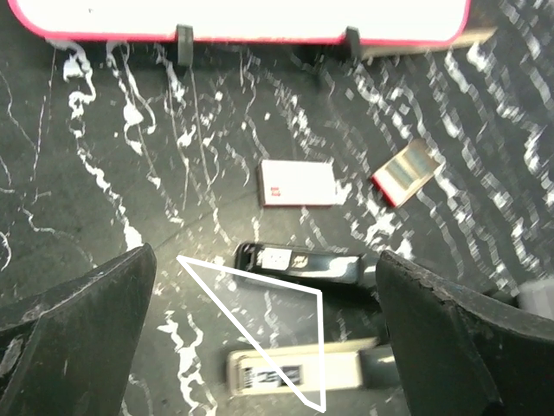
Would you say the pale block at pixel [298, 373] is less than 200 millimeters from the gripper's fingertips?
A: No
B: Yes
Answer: B: Yes
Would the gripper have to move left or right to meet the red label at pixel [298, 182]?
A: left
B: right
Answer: B: right
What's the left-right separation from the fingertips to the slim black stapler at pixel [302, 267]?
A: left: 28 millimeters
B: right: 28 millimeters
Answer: B: right: 28 millimeters
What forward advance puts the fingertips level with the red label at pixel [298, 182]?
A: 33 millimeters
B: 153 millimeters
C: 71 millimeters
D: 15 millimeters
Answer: B: 153 millimeters
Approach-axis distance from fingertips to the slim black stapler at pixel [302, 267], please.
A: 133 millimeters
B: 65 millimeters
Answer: B: 65 millimeters
